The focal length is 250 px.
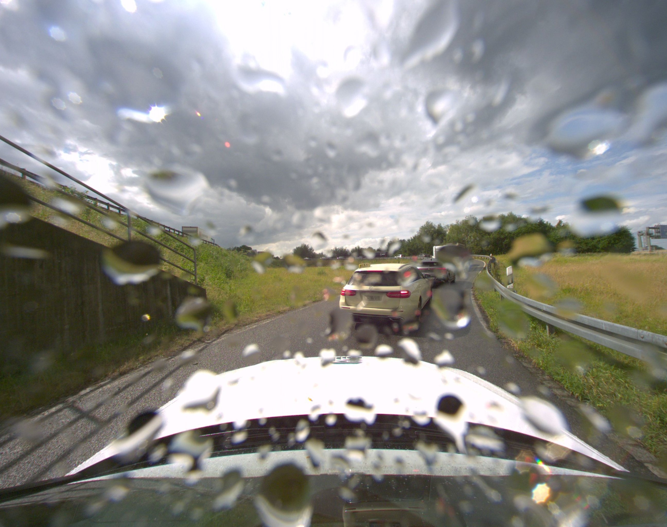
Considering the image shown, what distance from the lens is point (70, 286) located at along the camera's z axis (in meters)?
4.91

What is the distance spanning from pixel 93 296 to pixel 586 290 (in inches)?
608

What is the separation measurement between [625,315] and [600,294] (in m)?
2.97

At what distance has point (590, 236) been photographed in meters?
56.7

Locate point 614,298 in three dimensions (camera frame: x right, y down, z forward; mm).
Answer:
(9195, 1187, 8319)

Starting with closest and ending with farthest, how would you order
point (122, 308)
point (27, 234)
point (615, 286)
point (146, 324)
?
point (27, 234)
point (122, 308)
point (146, 324)
point (615, 286)

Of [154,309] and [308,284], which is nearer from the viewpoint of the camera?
[154,309]

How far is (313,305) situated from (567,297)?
8924mm

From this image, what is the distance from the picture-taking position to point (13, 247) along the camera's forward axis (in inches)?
166

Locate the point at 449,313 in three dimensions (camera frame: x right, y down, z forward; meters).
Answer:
(3.17, 1.44, 7.12)

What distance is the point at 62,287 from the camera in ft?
15.7

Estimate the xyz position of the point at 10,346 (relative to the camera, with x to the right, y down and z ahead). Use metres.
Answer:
(-5.37, 1.36, 4.08)

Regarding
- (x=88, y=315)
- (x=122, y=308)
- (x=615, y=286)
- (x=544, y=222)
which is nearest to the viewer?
(x=88, y=315)

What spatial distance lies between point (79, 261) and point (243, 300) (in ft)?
17.9

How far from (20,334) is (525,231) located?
7094cm

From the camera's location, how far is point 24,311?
4.27 meters

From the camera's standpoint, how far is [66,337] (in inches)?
187

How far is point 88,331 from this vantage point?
511 centimetres

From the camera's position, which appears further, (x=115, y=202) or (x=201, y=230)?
(x=201, y=230)

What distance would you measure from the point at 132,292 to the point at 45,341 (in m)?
1.72

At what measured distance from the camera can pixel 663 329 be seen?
16.3ft

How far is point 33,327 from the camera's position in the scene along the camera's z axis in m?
4.35

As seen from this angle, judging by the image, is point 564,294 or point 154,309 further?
point 564,294
